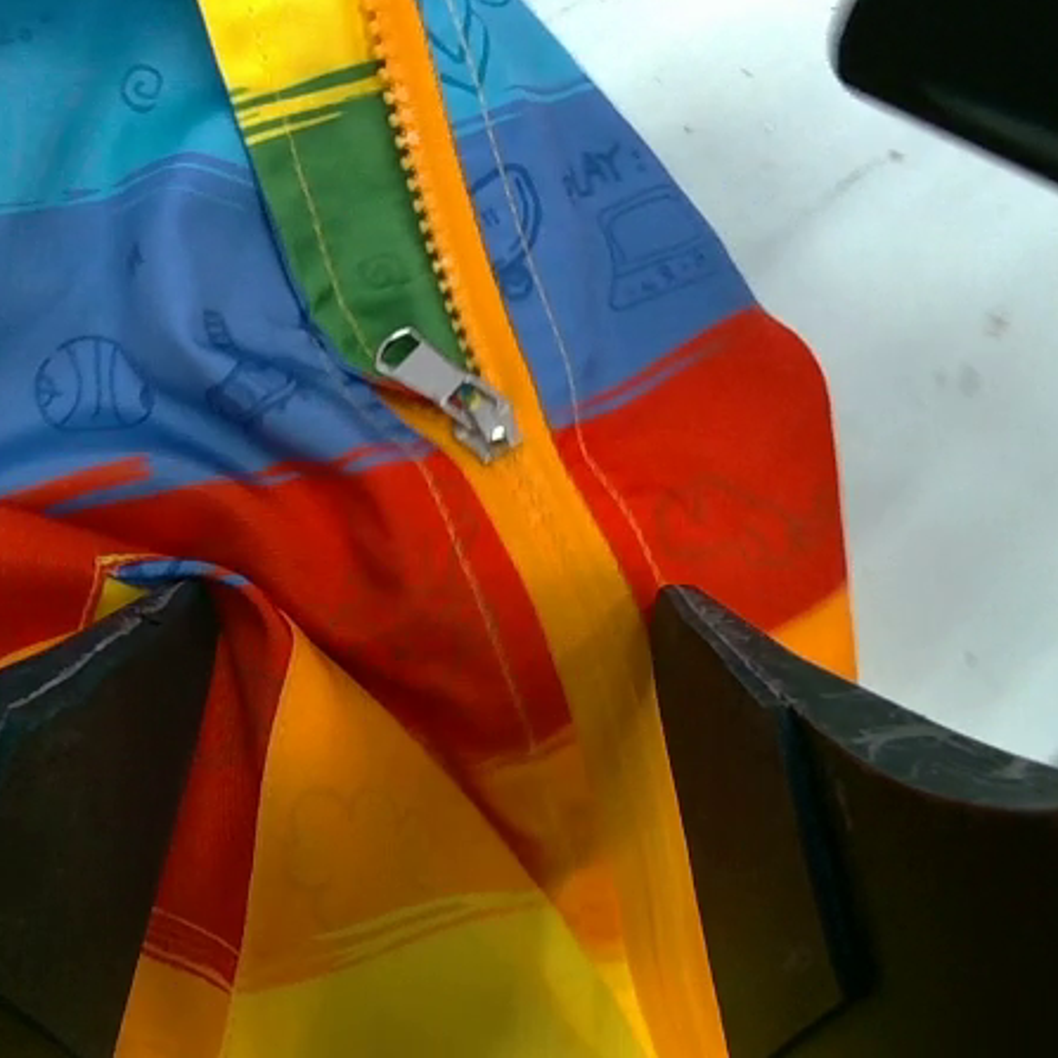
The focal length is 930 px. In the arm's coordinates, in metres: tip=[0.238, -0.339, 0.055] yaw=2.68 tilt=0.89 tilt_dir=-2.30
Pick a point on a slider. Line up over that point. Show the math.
Slider: pixel (446, 389)
Where the gripper would land: (429, 603)
Offset right in the picture ≈ 0.001 m
Offset up in the picture ≈ 0.034 m
Picture right, in the arm's axes = (cos(yaw), sin(yaw)) = (cos(2.68), sin(2.68)) = (-0.895, 0.445)
Picture up, in the arm's axes = (-sin(yaw), cos(yaw)) = (-0.445, -0.895)
Move = offset right × picture right + offset up × picture up = 0.001 × (-0.895, 0.445) + 0.034 × (-0.445, -0.895) = (-0.016, -0.030) m
Target = tip + move = (0.238, -0.339) + (-0.016, -0.030) = (0.222, -0.369) m
Distance to move = √((-0.016)² + (-0.030)²) = 0.034 m
Lined up before the move (within 0.02 m)? 0.034 ≥ 0.02, so no
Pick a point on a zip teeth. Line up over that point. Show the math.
Zip teeth: pixel (410, 159)
Where the gripper would land: (429, 603)
Offset right in the picture ≈ -0.003 m
Offset up in the picture ≈ 0.070 m
Picture right, in the arm's axes = (cos(yaw), sin(yaw)) = (cos(2.68), sin(2.68)) = (-0.895, 0.445)
Picture up, in the arm's axes = (-sin(yaw), cos(yaw)) = (-0.445, -0.895)
Move = offset right × picture right + offset up × picture up = -0.003 × (-0.895, 0.445) + 0.070 × (-0.445, -0.895) = (-0.028, -0.064) m
Target = tip + move = (0.238, -0.339) + (-0.028, -0.064) = (0.210, -0.403) m
Distance to move = √((-0.028)² + (-0.064)²) = 0.070 m
Lined up before the move (within 0.02 m)? 0.070 ≥ 0.02, so no
